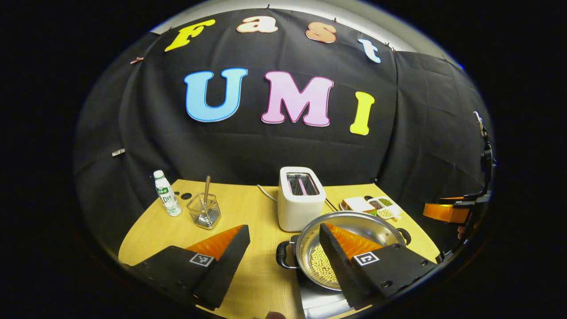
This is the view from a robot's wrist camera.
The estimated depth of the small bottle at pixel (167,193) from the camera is 35 centimetres.
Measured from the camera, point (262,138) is 71 centimetres away.
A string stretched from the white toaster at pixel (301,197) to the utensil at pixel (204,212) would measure 29 centimetres.
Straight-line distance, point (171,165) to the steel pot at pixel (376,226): 99 centimetres.
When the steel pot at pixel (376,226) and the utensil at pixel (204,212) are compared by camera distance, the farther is the utensil.
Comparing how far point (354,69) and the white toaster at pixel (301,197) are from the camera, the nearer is the white toaster at pixel (301,197).
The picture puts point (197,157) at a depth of 68 centimetres.
